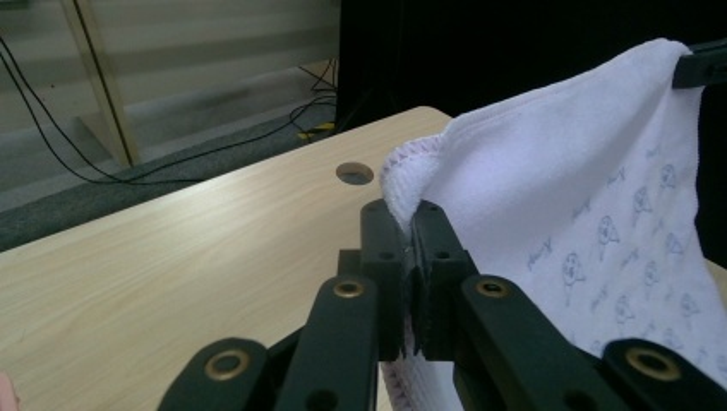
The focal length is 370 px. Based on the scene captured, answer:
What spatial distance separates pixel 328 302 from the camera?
0.068 metres

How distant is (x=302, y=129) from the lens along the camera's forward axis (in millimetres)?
1787

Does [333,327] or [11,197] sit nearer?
[333,327]

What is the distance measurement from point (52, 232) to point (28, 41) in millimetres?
546

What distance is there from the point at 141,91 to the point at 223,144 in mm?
377

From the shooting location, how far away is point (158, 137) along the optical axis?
5.118 ft

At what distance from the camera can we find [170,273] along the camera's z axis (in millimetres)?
338

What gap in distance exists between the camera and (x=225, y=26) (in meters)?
1.405

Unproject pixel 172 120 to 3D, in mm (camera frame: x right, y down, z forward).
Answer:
(-861, -384, 1666)

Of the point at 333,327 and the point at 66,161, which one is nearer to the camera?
the point at 333,327

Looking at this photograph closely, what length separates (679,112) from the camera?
26.2 cm

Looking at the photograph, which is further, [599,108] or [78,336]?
[78,336]

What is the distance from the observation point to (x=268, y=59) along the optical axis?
1.626m

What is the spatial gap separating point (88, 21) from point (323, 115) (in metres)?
1.031

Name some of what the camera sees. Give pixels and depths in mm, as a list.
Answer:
- towel (556, 197): 185 mm

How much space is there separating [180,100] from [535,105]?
1.951 m

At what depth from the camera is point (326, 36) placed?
1.808 meters

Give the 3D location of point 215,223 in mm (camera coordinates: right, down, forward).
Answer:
(-156, 18, 389)
